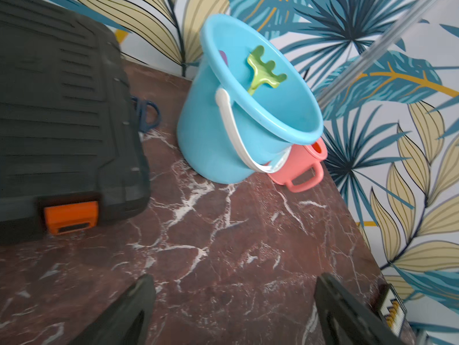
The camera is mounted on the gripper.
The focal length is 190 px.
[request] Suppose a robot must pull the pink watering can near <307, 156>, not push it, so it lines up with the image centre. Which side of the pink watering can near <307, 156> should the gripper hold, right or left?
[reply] left
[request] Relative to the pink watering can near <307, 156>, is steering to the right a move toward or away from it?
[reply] toward
